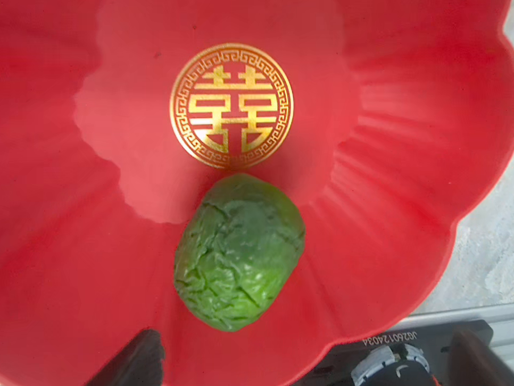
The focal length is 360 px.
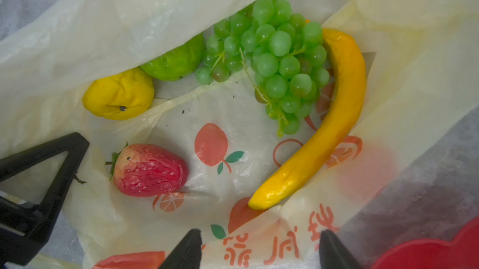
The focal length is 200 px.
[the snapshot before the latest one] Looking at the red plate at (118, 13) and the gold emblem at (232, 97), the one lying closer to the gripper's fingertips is the gold emblem.
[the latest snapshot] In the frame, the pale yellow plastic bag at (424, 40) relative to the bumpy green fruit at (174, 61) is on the right.
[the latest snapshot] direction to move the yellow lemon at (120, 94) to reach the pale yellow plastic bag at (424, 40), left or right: right
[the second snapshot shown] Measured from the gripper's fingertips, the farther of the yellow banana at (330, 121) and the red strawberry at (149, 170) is the red strawberry.
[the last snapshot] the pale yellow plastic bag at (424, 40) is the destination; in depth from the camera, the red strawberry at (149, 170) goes closer
